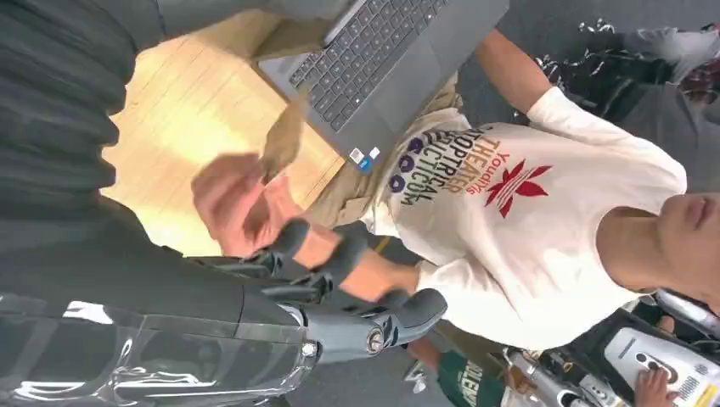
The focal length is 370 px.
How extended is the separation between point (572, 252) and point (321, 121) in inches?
18.12

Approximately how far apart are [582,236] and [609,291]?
9.7cm

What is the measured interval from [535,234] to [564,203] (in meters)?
0.07

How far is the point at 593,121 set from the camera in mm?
701

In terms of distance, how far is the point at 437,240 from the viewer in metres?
0.80

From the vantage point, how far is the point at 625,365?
1250 mm

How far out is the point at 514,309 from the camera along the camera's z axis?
63.8 cm

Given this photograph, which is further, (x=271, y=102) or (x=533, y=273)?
(x=533, y=273)

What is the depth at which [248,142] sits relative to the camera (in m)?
0.46

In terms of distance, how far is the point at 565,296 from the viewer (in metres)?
0.61

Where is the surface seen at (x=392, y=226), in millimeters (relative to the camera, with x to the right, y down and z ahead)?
(84, 54, 969)

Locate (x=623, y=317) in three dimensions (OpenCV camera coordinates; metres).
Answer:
(0.912, 0.387, 1.262)

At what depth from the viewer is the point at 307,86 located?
0.43 metres

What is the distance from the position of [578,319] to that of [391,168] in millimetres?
525

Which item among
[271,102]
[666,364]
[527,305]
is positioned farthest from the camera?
[666,364]

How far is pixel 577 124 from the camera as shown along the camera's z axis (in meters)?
0.71

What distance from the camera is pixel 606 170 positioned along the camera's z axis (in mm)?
640

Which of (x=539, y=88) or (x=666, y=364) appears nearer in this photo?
(x=539, y=88)

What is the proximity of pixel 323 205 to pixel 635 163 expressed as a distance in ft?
2.01

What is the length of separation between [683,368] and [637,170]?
938 millimetres

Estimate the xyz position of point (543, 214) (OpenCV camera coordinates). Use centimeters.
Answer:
(32.4, 1.6, 64.8)

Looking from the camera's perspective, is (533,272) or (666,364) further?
(666,364)

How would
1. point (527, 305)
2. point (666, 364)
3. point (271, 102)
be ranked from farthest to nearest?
point (666, 364), point (527, 305), point (271, 102)
